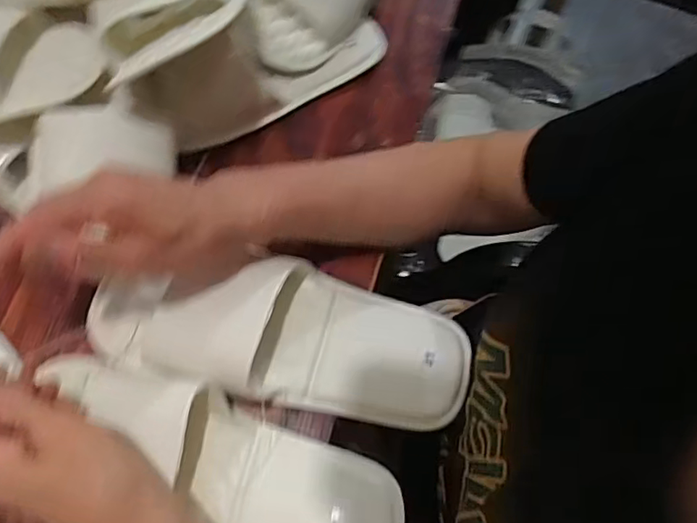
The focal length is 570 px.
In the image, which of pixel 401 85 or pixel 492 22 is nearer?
pixel 401 85

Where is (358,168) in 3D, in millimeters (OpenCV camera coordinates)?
(7, -64, 396)

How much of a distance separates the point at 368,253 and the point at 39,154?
25.8cm

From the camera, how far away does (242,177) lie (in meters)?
0.358

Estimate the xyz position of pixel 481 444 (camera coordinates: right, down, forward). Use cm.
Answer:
(7.6, 10.5, 33.5)

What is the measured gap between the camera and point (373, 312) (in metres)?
0.417

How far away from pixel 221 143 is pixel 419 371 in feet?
0.808

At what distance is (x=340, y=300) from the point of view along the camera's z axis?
1.381ft

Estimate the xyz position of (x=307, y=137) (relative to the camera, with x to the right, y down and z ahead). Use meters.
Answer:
(-0.035, -0.106, 0.486)

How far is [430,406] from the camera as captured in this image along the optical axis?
0.392 meters

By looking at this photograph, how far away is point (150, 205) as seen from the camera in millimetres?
307

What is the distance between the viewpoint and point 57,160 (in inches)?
16.25

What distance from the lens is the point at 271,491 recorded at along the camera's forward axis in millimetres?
363

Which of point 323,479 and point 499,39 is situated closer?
point 323,479

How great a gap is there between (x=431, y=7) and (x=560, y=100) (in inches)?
17.96

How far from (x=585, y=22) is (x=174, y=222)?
145.3 centimetres

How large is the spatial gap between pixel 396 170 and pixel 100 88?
214mm

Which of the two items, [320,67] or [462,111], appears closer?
[320,67]

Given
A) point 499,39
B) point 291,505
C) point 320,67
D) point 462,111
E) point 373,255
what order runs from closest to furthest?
point 291,505 → point 373,255 → point 320,67 → point 462,111 → point 499,39

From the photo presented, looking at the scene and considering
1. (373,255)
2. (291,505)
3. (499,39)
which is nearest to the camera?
(291,505)

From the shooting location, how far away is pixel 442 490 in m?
0.388

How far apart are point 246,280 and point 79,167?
0.539 feet

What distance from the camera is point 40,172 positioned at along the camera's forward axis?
418 millimetres
